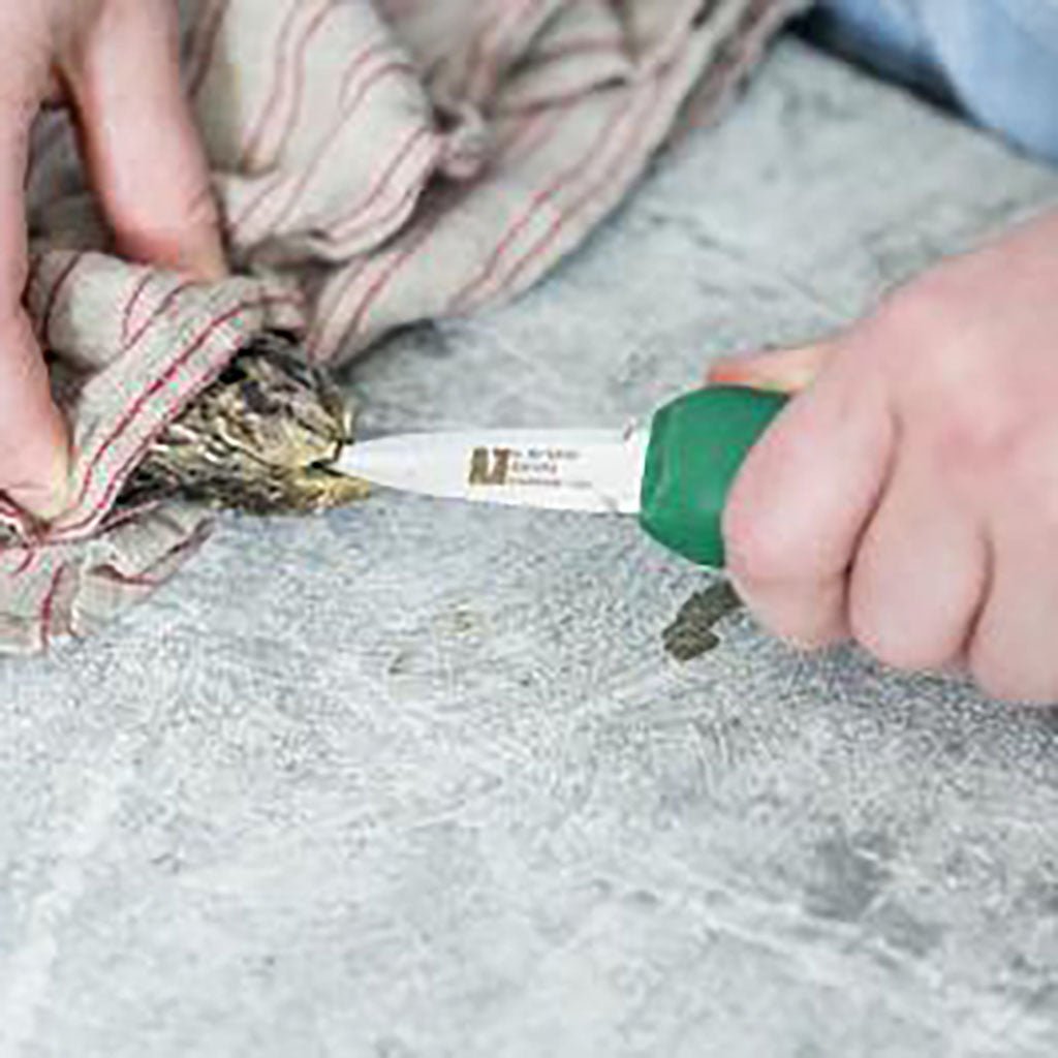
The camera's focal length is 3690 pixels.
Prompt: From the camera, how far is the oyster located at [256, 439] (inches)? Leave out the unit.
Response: 32.0

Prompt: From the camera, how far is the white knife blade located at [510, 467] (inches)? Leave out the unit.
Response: 32.0

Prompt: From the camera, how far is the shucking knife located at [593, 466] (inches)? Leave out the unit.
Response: 31.4

